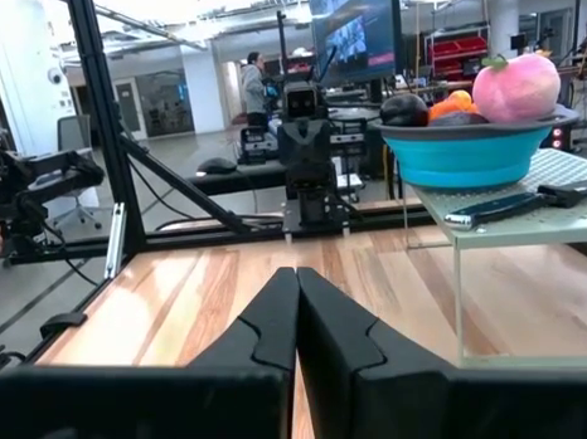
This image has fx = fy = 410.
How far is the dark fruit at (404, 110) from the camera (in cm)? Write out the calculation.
Actual span ≈ 5.4 cm
Endpoints: (381, 110), (427, 110)
Span in pixels = 427 - 381 = 46 px
Depth = focal length * actual span / span in pixels = 410 * 5.4 / 46 = 48.1 cm
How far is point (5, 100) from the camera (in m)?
3.496
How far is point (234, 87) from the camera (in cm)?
434.7
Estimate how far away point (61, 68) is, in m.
3.654
